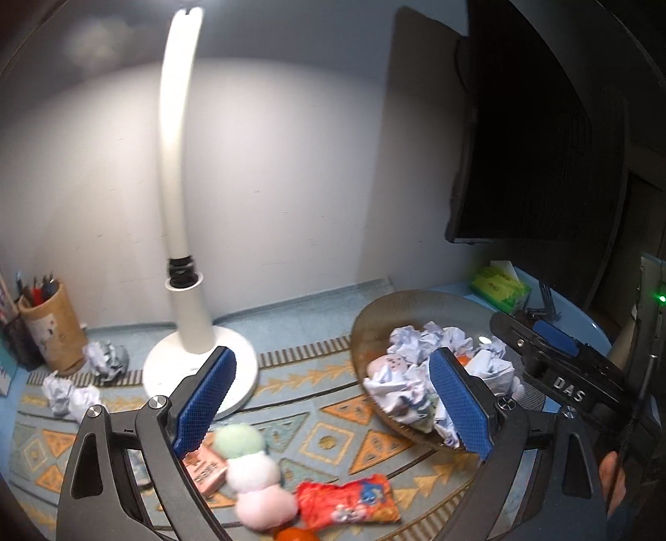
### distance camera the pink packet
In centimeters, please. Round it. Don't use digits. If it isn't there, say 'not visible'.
seventeen centimetres

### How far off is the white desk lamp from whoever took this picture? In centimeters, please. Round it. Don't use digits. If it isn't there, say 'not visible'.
thirty centimetres

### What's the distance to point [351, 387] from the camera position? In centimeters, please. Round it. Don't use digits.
thirty-one centimetres

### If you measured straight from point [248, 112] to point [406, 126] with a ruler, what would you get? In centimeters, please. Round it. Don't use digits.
twenty-four centimetres

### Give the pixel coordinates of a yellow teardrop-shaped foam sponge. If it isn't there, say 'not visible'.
not visible

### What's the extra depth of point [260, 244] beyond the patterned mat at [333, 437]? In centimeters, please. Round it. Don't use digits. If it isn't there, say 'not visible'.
eleven centimetres

